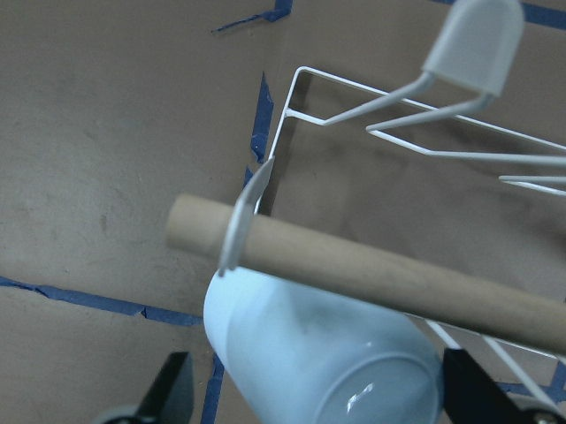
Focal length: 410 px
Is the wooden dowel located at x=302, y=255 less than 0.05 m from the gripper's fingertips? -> no
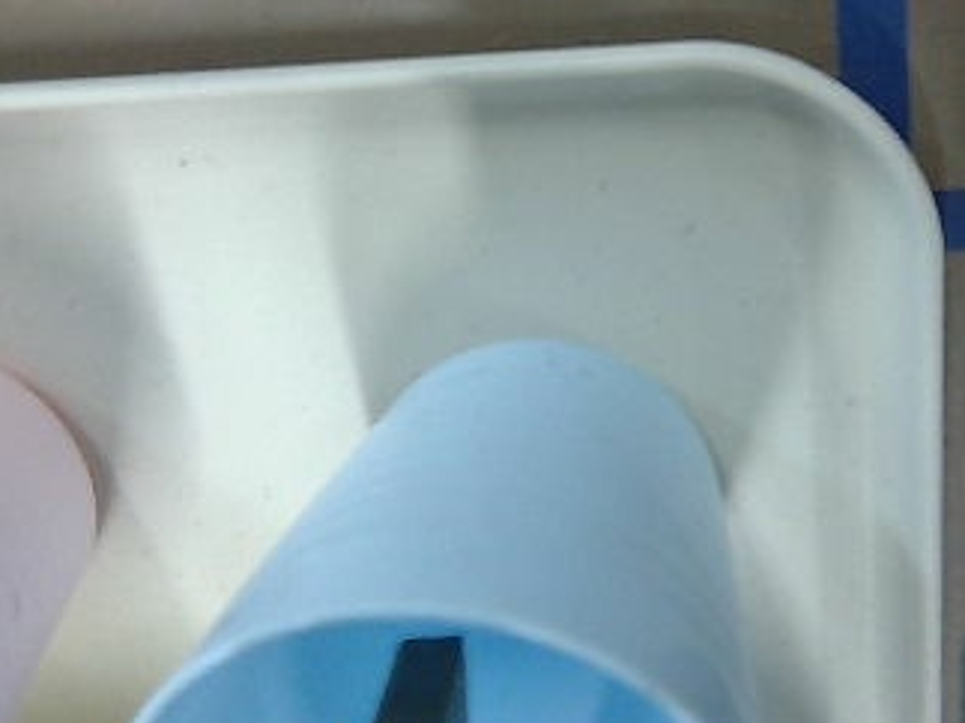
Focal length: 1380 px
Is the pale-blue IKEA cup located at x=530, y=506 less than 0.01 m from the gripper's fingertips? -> no
